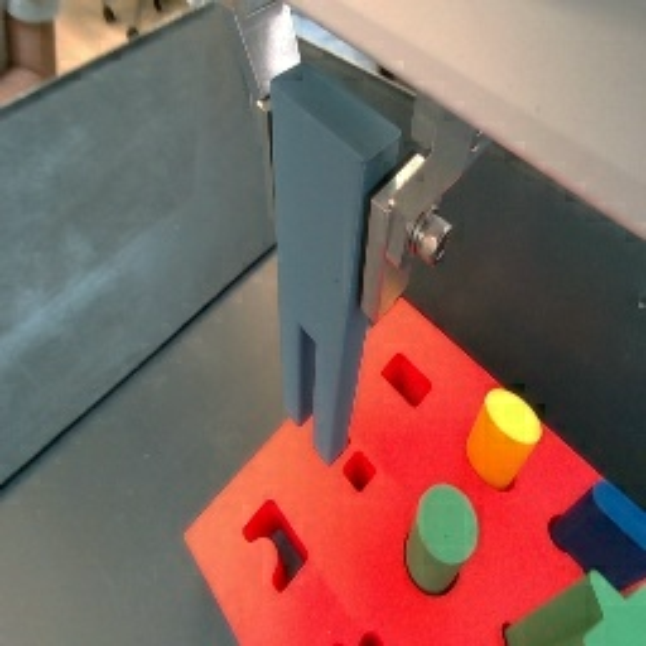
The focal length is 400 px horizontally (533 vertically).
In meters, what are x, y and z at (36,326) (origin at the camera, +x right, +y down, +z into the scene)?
(-0.252, 0.002, 0.352)

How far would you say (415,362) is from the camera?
0.323m

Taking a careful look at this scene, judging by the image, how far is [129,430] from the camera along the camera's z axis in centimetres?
36.1

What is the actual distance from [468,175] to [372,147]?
252 mm

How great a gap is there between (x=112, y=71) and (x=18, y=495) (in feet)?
1.020

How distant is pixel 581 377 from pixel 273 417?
0.255 metres

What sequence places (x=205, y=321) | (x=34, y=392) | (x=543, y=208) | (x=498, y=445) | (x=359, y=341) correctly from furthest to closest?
(x=205, y=321) → (x=34, y=392) → (x=543, y=208) → (x=498, y=445) → (x=359, y=341)

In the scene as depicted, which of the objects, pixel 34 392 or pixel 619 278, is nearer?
pixel 619 278

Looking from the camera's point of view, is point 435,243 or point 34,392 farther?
point 34,392

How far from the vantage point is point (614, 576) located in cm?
22.8

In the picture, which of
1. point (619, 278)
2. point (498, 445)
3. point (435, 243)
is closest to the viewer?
point (435, 243)

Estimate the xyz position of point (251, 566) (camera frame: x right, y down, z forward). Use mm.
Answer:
(-42, 119, 255)

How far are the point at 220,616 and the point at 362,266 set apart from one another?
0.250 metres

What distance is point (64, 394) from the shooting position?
359 mm

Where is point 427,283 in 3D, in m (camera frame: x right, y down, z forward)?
(0.108, -0.029, 0.380)

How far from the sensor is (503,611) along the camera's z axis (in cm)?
23.6

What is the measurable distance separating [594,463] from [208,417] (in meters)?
0.330

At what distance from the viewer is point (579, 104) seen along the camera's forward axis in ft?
0.198

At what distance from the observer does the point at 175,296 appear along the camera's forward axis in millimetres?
408

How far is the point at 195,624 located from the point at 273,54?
289 mm

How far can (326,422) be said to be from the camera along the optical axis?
196 mm

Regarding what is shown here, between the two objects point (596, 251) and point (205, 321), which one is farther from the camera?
point (205, 321)

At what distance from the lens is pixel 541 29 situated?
0.060 metres
